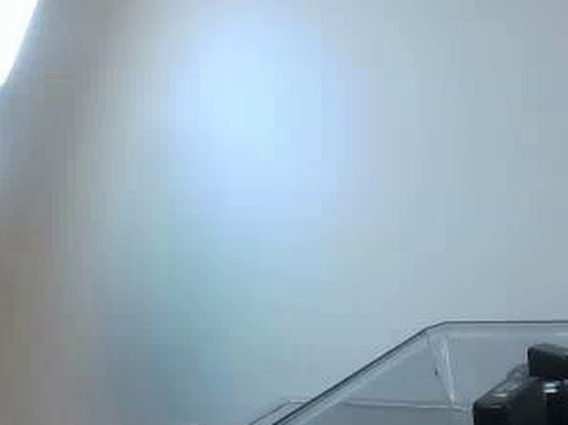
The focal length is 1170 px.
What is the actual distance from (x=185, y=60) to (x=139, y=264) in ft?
0.83

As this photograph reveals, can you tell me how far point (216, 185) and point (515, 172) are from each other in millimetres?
353

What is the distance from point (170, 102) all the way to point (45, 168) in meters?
0.21

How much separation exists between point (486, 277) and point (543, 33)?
0.25 m

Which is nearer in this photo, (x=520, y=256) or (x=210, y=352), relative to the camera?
(x=520, y=256)

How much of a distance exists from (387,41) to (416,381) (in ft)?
2.67

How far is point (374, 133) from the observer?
1250 millimetres

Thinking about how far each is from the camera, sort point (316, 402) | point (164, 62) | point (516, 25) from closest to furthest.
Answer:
point (316, 402) → point (516, 25) → point (164, 62)

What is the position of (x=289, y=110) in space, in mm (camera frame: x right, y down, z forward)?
(6, -112, 1295)

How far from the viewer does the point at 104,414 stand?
1.48 meters

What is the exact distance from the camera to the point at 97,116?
1423 millimetres

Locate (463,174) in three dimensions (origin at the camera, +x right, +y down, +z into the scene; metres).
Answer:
(0.183, -0.039, 1.209)

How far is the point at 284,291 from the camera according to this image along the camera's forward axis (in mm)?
1329

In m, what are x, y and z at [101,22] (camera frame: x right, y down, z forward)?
(-0.216, -0.224, 1.403)

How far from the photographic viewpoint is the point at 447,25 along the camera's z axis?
1.20 metres

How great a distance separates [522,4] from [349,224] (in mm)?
292

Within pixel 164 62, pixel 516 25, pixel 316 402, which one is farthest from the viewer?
pixel 164 62

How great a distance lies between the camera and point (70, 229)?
1.47 m

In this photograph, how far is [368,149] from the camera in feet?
4.12

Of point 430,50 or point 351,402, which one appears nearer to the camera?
point 351,402

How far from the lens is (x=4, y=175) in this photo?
150.5cm

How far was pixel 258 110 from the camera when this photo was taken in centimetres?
131.3
